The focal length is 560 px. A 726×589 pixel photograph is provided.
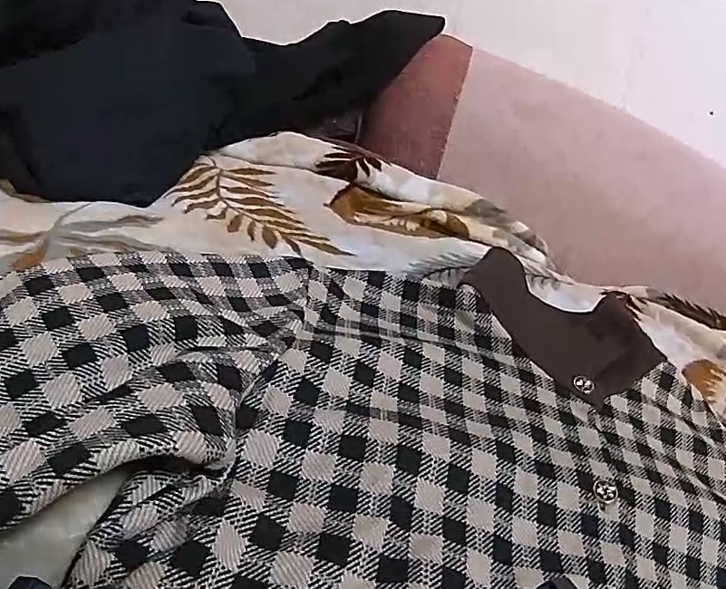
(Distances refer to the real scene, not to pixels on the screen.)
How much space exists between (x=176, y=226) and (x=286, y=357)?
16.2 centimetres

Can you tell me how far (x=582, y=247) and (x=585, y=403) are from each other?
351mm

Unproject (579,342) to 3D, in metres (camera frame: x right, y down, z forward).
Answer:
(0.169, 0.031, 0.414)

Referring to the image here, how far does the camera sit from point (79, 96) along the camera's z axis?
39.8 cm

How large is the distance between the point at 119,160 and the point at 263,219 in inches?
5.05

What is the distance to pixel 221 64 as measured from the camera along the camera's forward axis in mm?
486

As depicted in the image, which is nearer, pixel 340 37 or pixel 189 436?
pixel 189 436

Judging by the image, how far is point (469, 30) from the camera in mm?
846

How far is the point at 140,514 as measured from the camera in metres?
0.18

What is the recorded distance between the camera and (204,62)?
0.47 m

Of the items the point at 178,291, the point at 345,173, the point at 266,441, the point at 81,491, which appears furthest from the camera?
the point at 345,173

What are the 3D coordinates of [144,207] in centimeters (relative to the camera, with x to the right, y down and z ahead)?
(-17.5, -7.8, 43.2)

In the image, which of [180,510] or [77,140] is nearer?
[180,510]

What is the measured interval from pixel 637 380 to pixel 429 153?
369mm

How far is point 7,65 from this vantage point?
1.345ft

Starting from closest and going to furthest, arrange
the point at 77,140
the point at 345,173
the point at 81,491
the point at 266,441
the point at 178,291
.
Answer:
the point at 81,491 → the point at 266,441 → the point at 178,291 → the point at 77,140 → the point at 345,173

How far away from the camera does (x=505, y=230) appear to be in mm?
628

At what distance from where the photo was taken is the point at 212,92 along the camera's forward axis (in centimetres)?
47.9

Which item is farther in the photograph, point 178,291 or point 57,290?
point 178,291

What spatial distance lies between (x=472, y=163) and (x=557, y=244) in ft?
0.46

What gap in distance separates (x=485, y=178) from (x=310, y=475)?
1.633 ft

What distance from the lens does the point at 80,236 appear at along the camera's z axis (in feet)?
1.12

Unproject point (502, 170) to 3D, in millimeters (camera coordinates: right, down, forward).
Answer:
(165, -151, 641)
